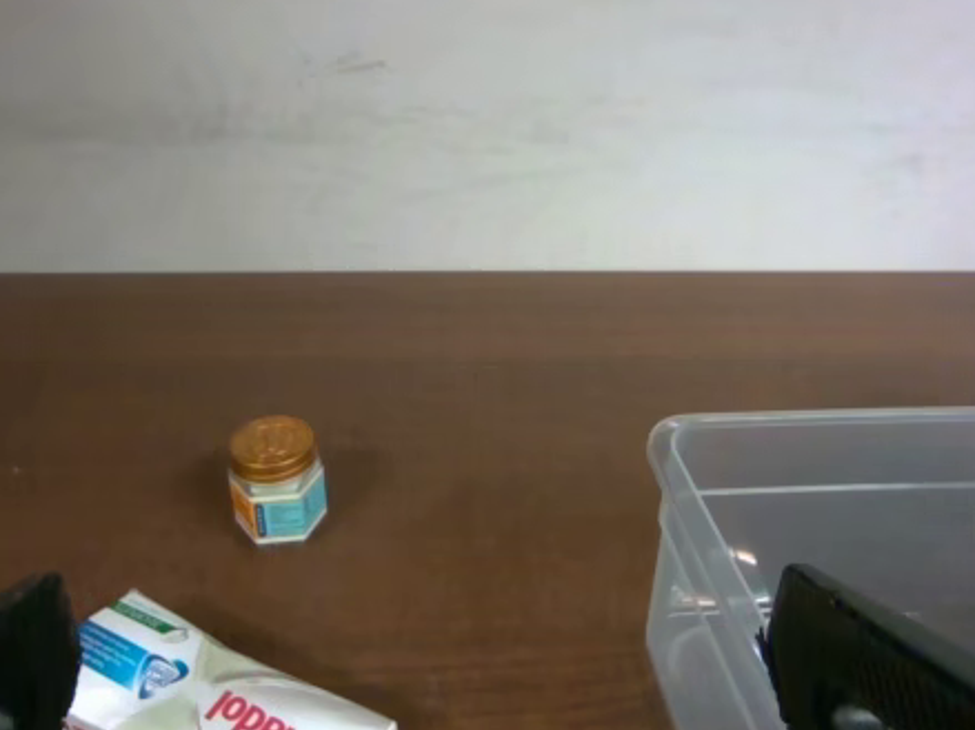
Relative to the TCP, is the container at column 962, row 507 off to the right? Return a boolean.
True
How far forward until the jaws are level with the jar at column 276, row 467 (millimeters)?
~198 millimeters.
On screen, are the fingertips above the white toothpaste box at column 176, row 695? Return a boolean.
True.
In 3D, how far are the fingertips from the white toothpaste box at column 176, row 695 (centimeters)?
~18.4 centimeters.
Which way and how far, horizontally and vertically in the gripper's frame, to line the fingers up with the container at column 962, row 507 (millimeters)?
217 millimeters to the right, 110 millimeters down.
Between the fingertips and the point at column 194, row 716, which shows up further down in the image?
The point at column 194, row 716.
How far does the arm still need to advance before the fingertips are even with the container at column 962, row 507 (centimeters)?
~16.2 centimeters.
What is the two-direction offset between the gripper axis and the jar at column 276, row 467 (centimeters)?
6.8 centimeters to the left, 11.5 centimeters down.
